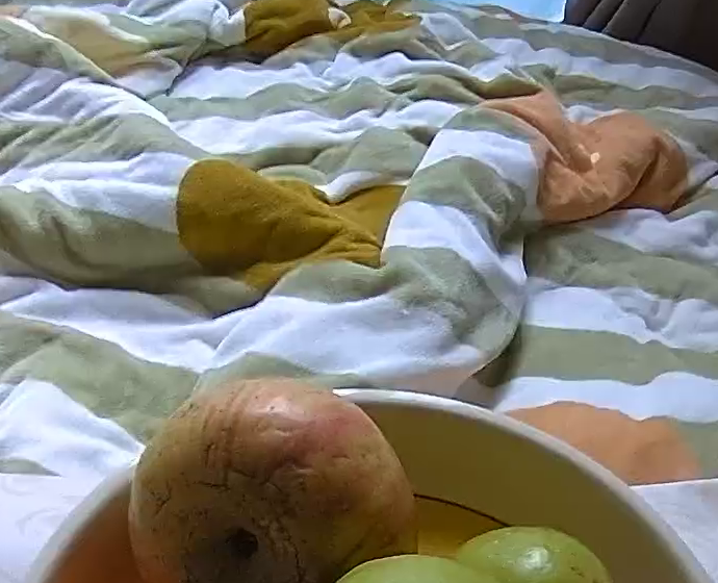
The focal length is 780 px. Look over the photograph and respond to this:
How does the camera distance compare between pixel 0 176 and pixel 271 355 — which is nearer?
pixel 271 355

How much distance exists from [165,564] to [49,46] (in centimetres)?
71.1

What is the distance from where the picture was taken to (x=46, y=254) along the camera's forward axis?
0.57m

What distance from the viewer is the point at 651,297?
64.8cm

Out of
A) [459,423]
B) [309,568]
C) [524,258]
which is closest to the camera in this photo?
[309,568]

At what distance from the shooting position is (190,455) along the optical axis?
0.16 meters

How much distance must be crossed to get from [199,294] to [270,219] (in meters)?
0.08

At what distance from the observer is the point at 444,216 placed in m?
0.58

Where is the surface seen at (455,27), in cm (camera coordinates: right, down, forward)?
(11.6, -34.6, 96.0)

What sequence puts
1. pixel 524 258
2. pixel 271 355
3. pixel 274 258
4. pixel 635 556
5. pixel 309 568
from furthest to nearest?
pixel 524 258 → pixel 274 258 → pixel 271 355 → pixel 635 556 → pixel 309 568

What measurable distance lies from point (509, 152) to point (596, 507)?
49.8 cm

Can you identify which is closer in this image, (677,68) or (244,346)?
(244,346)

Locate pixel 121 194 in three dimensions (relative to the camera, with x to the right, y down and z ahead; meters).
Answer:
(-0.183, -0.082, 0.586)

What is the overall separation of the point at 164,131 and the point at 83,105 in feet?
0.40

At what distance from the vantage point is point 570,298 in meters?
0.63

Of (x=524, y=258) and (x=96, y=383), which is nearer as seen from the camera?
(x=96, y=383)

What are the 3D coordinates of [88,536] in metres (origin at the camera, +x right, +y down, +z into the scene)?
(-0.070, 0.059, 0.183)

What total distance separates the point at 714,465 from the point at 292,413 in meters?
0.36

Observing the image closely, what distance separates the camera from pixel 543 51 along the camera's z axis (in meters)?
0.98

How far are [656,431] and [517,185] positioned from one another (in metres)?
0.26

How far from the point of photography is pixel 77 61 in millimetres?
736

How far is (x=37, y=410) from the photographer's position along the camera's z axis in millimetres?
455

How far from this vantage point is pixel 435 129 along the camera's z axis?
74.5cm
